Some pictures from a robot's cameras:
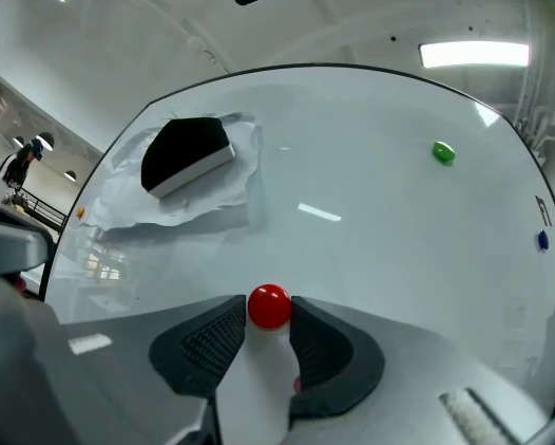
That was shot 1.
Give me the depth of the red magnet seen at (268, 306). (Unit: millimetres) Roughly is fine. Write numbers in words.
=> one hundred seven millimetres
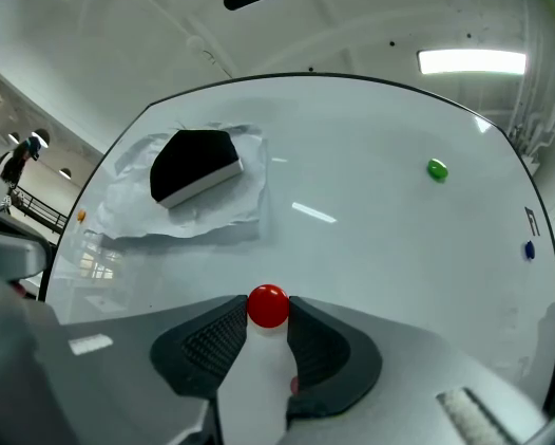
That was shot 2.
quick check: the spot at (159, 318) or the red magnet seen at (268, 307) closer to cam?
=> the red magnet seen at (268, 307)
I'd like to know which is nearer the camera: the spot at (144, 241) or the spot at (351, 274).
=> the spot at (351, 274)
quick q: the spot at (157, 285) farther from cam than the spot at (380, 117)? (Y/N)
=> N
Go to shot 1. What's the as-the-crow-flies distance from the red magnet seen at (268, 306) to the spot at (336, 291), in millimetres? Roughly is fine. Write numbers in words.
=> forty-nine millimetres
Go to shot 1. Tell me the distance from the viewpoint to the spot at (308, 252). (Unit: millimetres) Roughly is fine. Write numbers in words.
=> one hundred nineteen millimetres
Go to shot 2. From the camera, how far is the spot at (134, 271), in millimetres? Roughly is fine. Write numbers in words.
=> one hundred forty-eight millimetres
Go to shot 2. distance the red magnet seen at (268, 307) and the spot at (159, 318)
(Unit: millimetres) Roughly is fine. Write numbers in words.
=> one hundred twenty-four millimetres
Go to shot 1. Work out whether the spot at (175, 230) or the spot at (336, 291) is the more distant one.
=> the spot at (175, 230)
